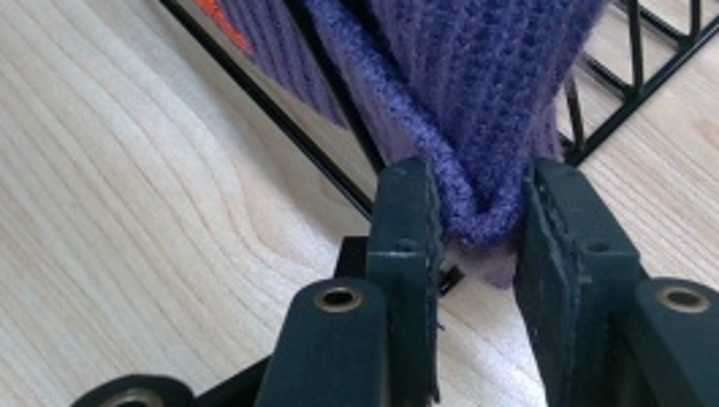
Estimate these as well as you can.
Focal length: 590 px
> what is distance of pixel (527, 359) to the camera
Approximately 16.6 centimeters.
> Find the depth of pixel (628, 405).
Approximately 6.6 centimeters.
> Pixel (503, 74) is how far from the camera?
Approximately 7.2 centimeters.
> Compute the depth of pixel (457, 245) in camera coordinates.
Approximately 8.6 centimeters.
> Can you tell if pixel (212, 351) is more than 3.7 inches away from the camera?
Yes.
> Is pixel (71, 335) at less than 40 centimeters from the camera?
Yes.
